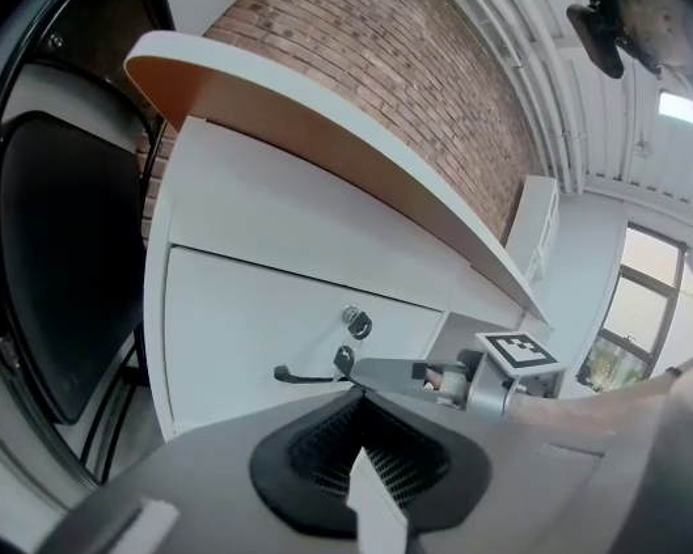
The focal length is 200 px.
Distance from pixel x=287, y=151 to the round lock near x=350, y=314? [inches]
Looks like 5.5 in.
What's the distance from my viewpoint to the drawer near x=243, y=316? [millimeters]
140 mm.
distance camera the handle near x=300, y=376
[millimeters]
I'd say 177 mm.
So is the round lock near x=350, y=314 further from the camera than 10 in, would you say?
no
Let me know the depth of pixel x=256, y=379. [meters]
0.158 m, roughly.
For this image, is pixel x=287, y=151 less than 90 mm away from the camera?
no
